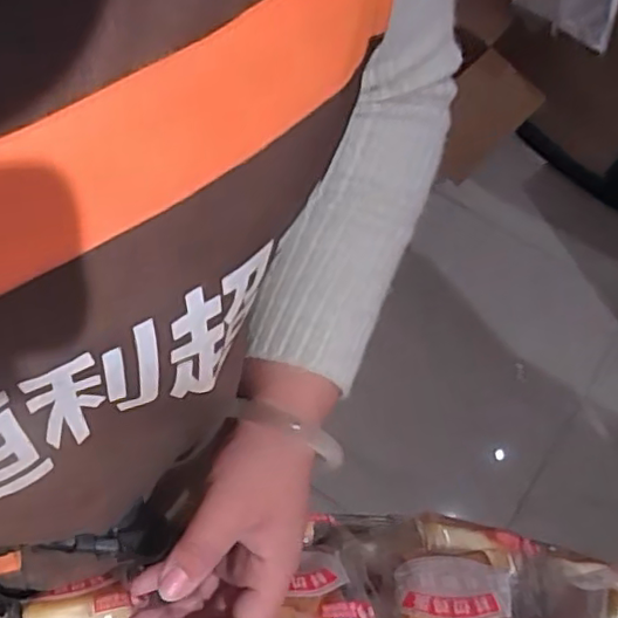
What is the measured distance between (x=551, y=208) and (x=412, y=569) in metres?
1.388

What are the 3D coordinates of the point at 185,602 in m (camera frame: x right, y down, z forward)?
(-0.071, 0.170, 0.382)

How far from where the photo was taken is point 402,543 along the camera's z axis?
59.3cm

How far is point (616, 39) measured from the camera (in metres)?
1.519

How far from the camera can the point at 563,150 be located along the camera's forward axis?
1.723m

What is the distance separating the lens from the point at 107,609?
1.457 ft

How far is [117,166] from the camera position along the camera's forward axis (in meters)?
0.216

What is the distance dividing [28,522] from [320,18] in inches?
9.23

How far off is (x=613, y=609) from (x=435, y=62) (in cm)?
36.7

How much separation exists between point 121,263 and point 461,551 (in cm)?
40.1

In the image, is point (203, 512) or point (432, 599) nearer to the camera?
point (203, 512)

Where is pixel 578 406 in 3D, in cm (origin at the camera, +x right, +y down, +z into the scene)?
(53.1, 21.7, 159.1)

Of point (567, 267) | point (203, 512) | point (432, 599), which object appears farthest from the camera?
point (567, 267)

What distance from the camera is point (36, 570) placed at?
408 mm

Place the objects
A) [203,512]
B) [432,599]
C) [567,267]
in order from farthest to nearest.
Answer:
[567,267] → [432,599] → [203,512]

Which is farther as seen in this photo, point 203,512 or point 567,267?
point 567,267

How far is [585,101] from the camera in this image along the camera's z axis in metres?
1.615

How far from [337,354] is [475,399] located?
1263 millimetres

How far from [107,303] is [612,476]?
5.260 feet

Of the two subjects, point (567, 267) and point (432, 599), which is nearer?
point (432, 599)

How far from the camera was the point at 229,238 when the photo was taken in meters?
0.262

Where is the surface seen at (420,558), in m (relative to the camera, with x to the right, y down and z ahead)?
(0.079, 0.185, 0.524)

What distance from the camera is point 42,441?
265 mm
